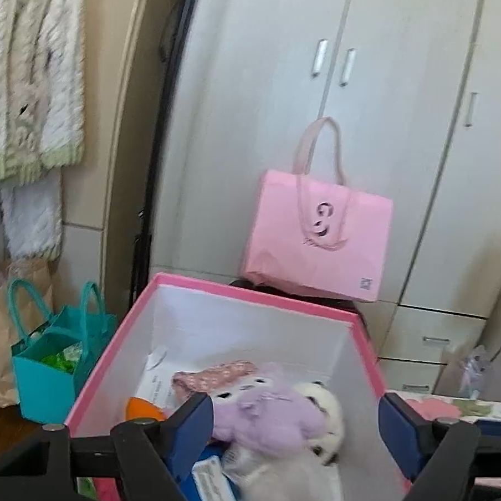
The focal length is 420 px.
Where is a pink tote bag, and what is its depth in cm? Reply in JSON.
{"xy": [319, 238], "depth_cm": 93.8}
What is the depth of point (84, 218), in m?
1.067
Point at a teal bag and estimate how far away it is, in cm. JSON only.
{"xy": [48, 391], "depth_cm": 80.6}
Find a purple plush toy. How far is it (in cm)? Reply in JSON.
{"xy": [273, 421], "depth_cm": 26.2}
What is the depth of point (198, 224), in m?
1.009
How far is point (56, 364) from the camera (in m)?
0.868
